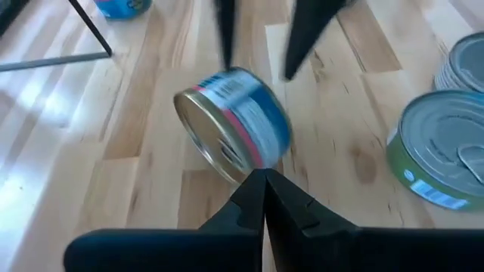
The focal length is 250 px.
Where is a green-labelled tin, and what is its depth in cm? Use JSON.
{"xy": [435, 140], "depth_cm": 17.1}
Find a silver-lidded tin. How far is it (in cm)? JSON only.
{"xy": [234, 119], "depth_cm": 13.8}
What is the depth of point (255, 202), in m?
0.071
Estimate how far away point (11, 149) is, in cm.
25.6
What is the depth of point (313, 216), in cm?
6.3
